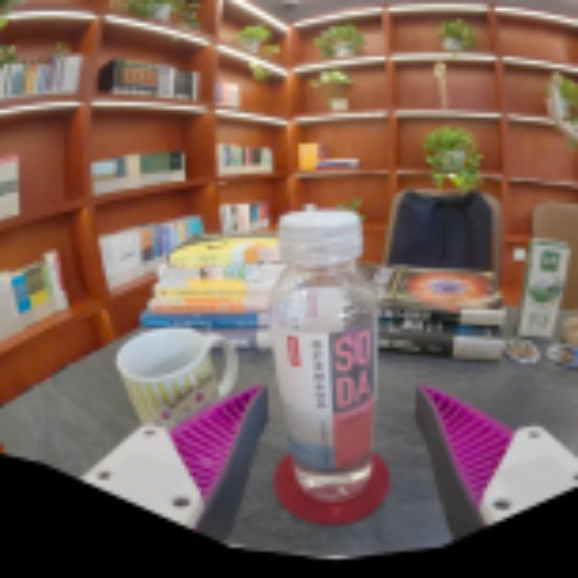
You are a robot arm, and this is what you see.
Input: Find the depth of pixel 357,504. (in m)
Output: Roughly 0.196 meters
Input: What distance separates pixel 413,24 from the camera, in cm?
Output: Roughly 172.1 centimeters
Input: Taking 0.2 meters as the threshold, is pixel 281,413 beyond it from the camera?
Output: Yes
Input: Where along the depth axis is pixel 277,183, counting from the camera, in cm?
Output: Roughly 268.1 centimeters
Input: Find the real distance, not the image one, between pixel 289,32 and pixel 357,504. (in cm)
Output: Roughly 285.9 centimeters
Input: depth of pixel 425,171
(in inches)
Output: Roughly 80.6 inches
